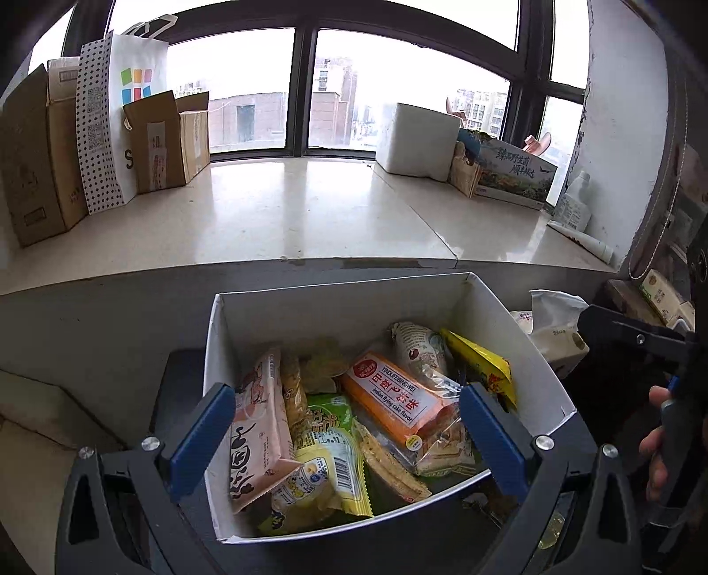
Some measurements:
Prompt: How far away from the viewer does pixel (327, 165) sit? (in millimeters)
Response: Roughly 598 millimeters

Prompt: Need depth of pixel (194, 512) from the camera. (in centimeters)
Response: Roughly 17.4 centimeters

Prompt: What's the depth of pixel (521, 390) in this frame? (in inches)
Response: Roughly 9.3 inches

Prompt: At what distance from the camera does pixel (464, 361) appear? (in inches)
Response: Roughly 10.8 inches

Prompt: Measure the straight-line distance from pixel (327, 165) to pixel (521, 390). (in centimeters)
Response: Roughly 60.9 centimeters

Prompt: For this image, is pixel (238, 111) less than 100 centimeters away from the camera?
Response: Yes

